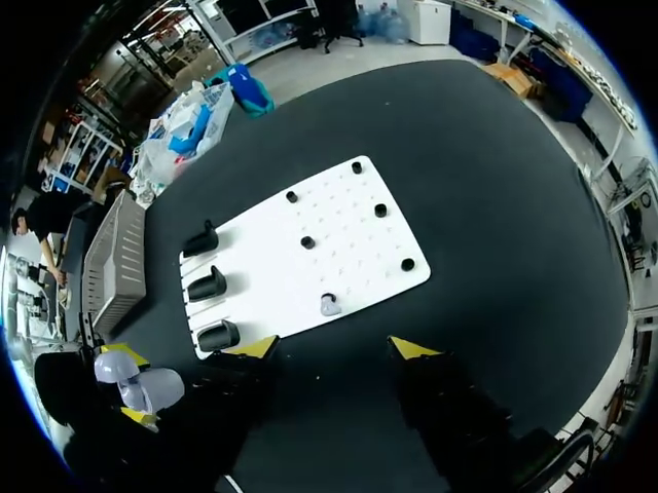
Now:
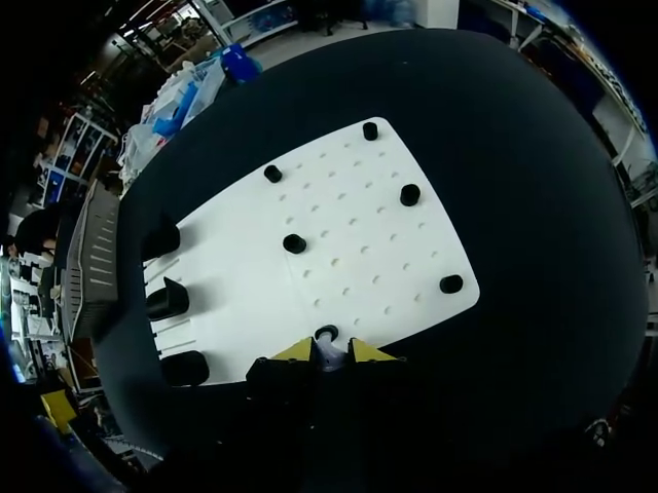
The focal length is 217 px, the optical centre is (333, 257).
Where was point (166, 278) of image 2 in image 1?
[213, 267]
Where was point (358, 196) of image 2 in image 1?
[348, 212]
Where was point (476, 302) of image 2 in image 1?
[428, 278]
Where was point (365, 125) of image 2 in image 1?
[353, 164]
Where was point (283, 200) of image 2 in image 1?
[299, 215]
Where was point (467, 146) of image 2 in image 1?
[426, 172]
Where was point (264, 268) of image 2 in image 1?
[287, 259]
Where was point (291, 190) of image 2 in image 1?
[304, 208]
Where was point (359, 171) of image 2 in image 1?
[349, 195]
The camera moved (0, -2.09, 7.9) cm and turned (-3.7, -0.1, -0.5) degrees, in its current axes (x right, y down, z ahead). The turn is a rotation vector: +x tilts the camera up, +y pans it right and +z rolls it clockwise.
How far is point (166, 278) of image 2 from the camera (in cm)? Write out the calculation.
In image 1: (213, 267)
Lens distortion: too large to triangulate
Estimated depth ≈ 13.0 cm
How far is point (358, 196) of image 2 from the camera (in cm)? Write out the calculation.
In image 1: (348, 212)
Lens distortion: small
Without the rotation = (348, 212) rotated by (3.7, 0.1, 0.5) degrees = (349, 197)
Shift in x = 349 − 358 = -9 px, too small to triangulate
Estimated depth ≈ 14.2 cm
